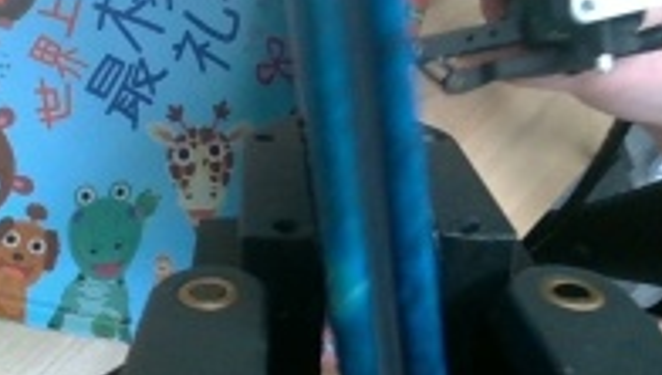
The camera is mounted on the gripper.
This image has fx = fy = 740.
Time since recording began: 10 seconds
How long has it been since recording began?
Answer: It has been 10 seconds since recording began.
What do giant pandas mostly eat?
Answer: Bamboo
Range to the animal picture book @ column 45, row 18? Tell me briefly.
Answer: It's roughly 26.6cm from the lens.
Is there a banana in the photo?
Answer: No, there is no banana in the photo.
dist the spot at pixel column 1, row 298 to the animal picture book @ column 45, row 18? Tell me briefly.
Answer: About 10.6cm.
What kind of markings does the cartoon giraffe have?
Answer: Brown spots
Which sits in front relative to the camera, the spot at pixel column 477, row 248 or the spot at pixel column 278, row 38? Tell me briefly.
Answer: Going with the spot at pixel column 477, row 248.
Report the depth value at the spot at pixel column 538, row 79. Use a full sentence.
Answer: The camera is 34.9cm from the spot at pixel column 538, row 79.
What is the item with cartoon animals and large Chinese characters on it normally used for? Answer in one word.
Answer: Reading
